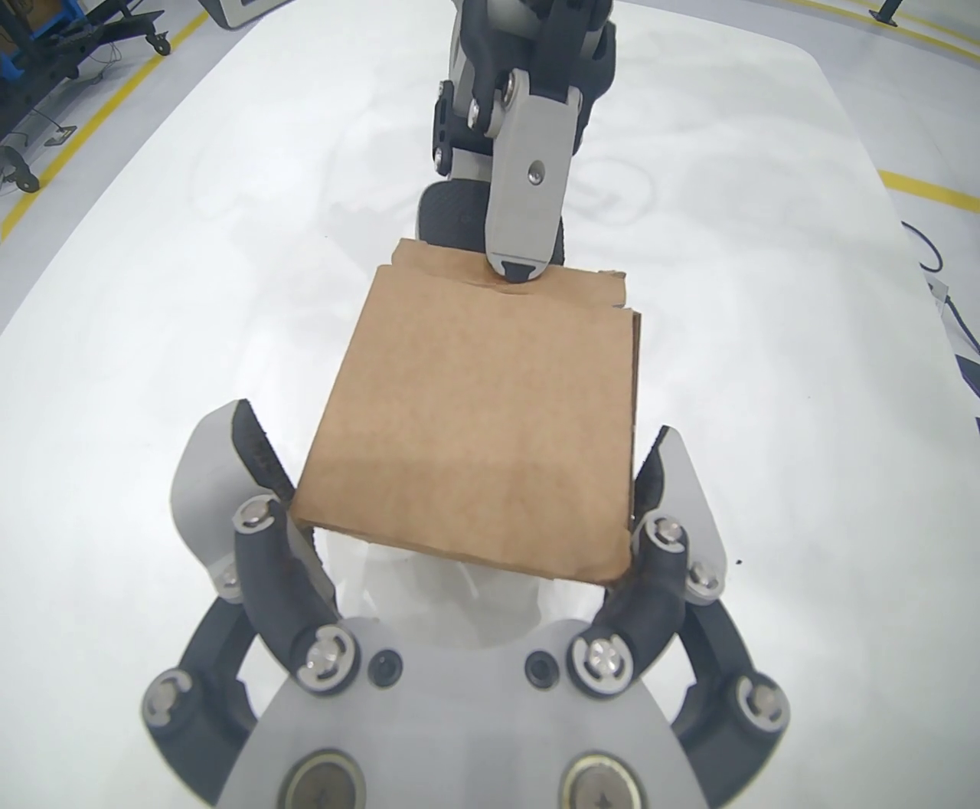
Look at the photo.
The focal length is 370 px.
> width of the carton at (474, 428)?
8.5 centimetres
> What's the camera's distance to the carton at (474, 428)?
9.8 centimetres
